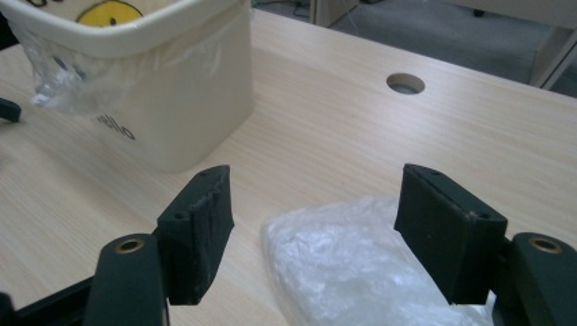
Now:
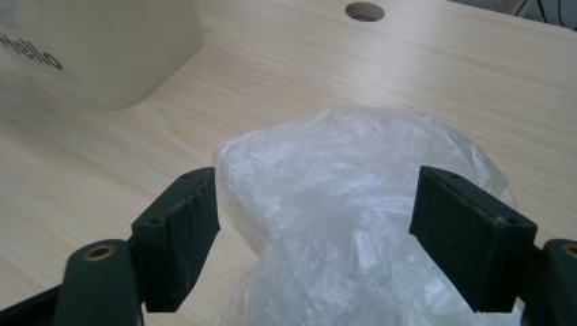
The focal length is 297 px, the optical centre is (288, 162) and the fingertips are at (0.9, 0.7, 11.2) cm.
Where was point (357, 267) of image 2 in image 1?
out of view
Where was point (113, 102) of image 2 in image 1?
[173, 167]
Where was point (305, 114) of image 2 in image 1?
[347, 190]
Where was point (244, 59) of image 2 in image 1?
[291, 128]
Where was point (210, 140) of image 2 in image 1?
[257, 212]
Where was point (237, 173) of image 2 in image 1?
[284, 253]
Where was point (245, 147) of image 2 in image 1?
[292, 226]
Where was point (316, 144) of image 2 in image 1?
[359, 231]
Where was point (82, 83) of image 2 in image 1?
[149, 152]
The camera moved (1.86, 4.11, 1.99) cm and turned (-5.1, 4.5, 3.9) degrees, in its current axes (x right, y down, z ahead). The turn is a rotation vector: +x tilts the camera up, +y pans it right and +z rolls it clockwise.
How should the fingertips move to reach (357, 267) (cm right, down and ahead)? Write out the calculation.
Same point in image 1: out of view, so can't triangulate
Depth ~ 14.8 cm
Right of the camera = (x - centre x) * depth / focal length = (357 - 288) * 14.8 / 297 = 3.4 cm
Down from the camera = (y - centre y) * depth / focal length = (267 - 162) * 14.8 / 297 = 5.2 cm
From the fingertips = (right, down, depth) - fingertips = (3.4, 5.2, 14.8) - (0.9, 0.7, 11.2) = (2.5, 4.5, 3.6) cm
If I closed now, would that point be between the fingertips? no
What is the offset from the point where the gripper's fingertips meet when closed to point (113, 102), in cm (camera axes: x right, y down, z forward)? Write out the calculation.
Same point in image 1: (173, 167)
Lens distortion: small
With the camera's turn undone = (173, 167) rotated by (5.1, -4.5, -3.9) degrees = (145, 149)
Shift in y = 149 - 102 = 47 px
Pixels from centre = 149 - 162 = -13 px
Depth = (focal length * move down - pixels from centre * move ahead) / shift = (297 * 4.11 - (-13) * 1.99) / 47 = (1220.67 - (-25.87)) / 47 = 1246.54 / 47 = 26.5 cm
Right of the camera ~ -15.7 cm
Down from the camera ~ -5.5 cm
From the fingertips = (right, down, depth) - fingertips = (-15.7, -5.5, 26.5) - (0.9, 0.7, 11.2) = (-16.6, -6.2, 15.3) cm
If I closed now, would that point be between the fingertips? no
